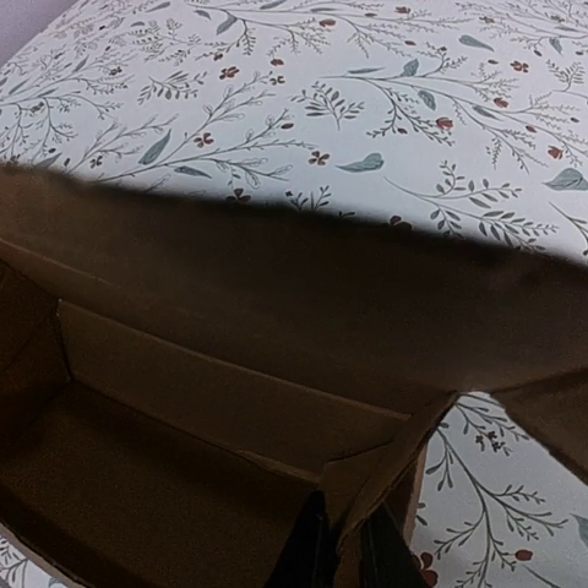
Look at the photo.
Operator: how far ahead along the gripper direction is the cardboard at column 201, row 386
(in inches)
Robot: Roughly 2.8 inches ahead of the tips.
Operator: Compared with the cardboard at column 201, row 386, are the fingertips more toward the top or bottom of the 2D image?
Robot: The fingertips are closer to the bottom edge than the cardboard at column 201, row 386.
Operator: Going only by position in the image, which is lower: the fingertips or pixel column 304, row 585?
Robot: In the image, pixel column 304, row 585 appears lower than the fingertips.
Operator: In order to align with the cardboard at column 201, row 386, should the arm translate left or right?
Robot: Left!
